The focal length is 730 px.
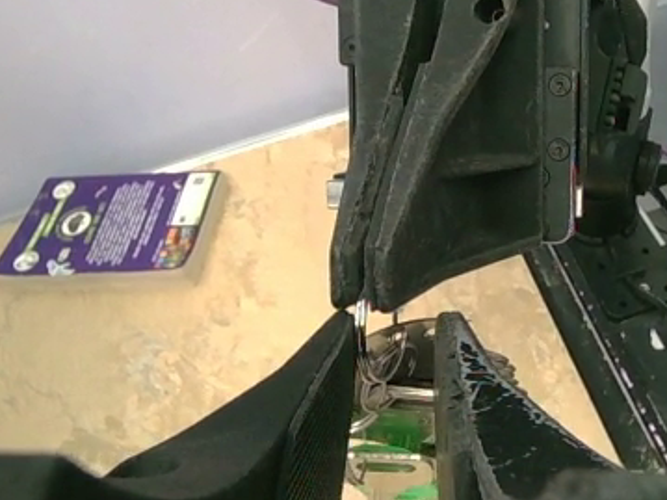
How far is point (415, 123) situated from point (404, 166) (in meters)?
0.012

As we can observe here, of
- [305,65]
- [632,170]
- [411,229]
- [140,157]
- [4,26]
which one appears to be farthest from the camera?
[140,157]

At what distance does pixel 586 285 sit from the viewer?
0.591m

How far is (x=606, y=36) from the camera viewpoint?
30.8 centimetres

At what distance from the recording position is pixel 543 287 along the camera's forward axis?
0.607m

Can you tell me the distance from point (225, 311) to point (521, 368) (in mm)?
269

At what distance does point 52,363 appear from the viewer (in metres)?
0.686

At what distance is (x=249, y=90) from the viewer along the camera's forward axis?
0.807 metres

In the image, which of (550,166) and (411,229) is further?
(550,166)

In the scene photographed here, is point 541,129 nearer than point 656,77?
Yes

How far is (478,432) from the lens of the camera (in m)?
0.084

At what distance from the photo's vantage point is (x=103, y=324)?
2.290 ft

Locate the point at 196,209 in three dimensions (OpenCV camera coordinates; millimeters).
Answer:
(-131, -41, 727)

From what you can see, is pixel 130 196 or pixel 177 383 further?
pixel 130 196

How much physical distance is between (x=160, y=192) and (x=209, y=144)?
12.2 centimetres

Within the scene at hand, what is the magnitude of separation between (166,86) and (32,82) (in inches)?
4.96

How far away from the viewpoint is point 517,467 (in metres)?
0.071

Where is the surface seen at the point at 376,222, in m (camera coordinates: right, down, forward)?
(0.009, -0.006, 0.144)

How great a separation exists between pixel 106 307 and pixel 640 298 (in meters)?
0.479

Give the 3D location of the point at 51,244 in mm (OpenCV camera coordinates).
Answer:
(-271, -7, 745)

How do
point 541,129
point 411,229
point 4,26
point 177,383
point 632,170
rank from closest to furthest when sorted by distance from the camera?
1. point 411,229
2. point 541,129
3. point 632,170
4. point 177,383
5. point 4,26

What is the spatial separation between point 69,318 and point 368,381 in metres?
0.610

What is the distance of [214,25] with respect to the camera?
2.422ft
